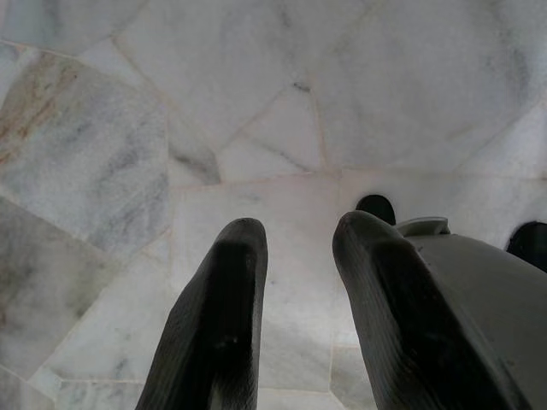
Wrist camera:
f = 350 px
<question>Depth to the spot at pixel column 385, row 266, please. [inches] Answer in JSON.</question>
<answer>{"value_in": 2.6}</answer>
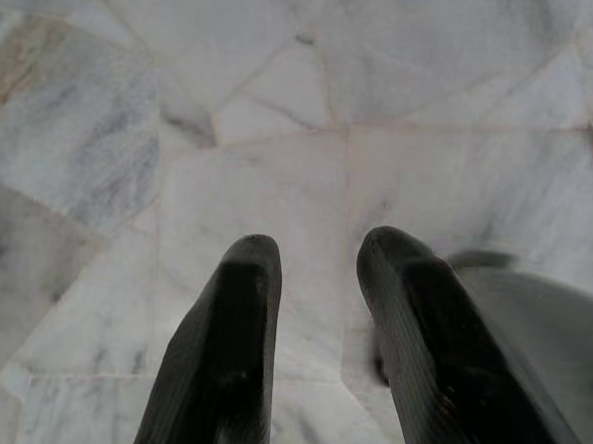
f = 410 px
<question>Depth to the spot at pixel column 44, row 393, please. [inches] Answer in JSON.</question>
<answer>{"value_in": 28.9}</answer>
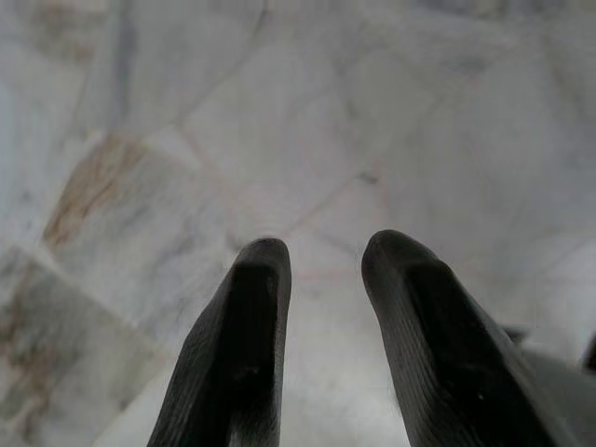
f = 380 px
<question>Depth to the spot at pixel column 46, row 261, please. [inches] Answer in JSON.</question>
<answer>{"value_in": 32.5}</answer>
